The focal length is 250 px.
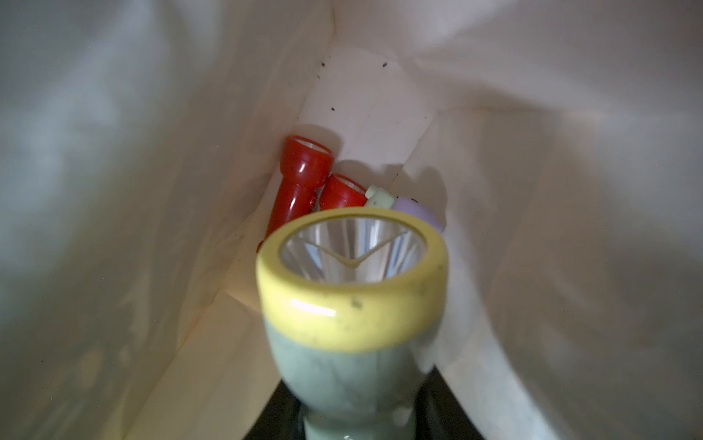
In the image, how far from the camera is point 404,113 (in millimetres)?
221

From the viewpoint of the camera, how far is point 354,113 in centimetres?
22.4

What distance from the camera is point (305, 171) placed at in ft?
0.697

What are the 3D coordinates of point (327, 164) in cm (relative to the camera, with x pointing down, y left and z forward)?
(-4.5, 2.2, 21.7)

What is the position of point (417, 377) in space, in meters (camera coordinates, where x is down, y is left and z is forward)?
(0.041, -0.018, 0.069)

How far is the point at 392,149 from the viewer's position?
0.231m

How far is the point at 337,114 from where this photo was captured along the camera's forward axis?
22.5 centimetres

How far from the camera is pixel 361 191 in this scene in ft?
0.715

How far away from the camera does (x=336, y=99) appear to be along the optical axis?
0.724 feet

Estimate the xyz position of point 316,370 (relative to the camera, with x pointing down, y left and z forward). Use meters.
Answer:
(0.035, 0.009, 0.062)

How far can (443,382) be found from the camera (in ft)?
0.246

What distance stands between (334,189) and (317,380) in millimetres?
166

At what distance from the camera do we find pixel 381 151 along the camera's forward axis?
0.763ft
